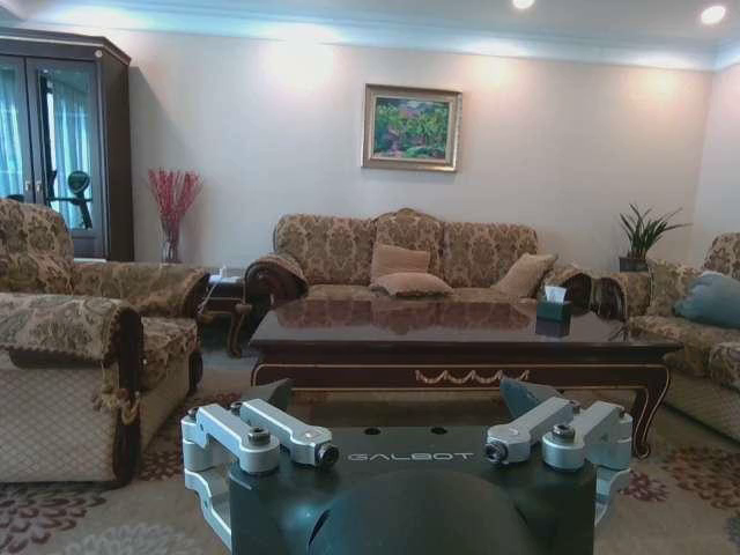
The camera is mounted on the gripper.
Q1. Pixel <688, 155> vs pixel <145, 537>: how much deeper into the scene is the first? I need it in centimetres. No need to be exact. Write numbers in words.
A1. Two hundred seventy-four centimetres.

Q2. Of pixel <190, 50> and the table @ <463, 335>, which lies nearer to the camera?
A2. The table @ <463, 335>.

Q3. How far is pixel <150, 57> from where the picture was taken? I need it in centimetres. No need to be exact. Write numbers in words.
A3. Three hundred fifty-seven centimetres.

Q4. Between pixel <416, 205> and pixel <74, 268>, which is further from where the shot was taken?
A4. Pixel <416, 205>.

Q5. distance camera pixel <39, 339>
I need it in centimetres. No need to be exact. Write numbers in words.
A5. One hundred thirty-one centimetres.

Q6. Measure the straight-line distance from the table @ <463, 335> to pixel <190, 50>. I need it in centimetres. No need to be exact. Write numbers in words.
A6. Three hundred twenty-six centimetres.

